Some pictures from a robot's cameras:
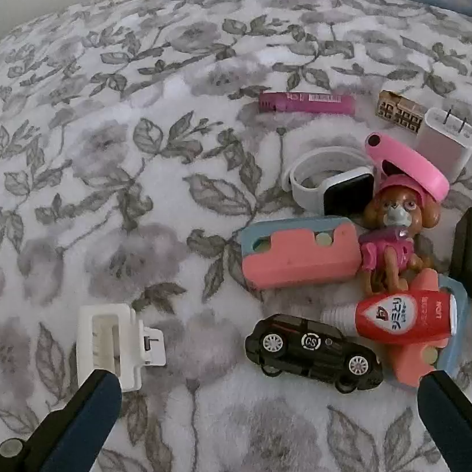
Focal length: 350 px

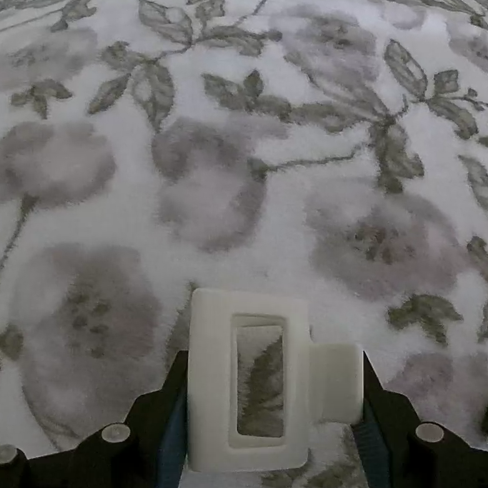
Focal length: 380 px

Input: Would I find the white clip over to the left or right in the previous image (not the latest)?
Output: left
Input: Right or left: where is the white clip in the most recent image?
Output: right
